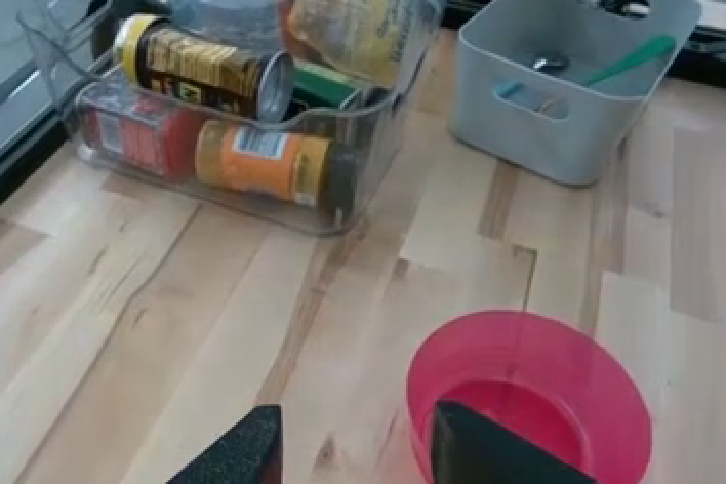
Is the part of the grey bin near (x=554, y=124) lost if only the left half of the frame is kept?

yes

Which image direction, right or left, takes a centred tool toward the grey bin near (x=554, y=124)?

right

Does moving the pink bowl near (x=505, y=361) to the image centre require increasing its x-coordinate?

no

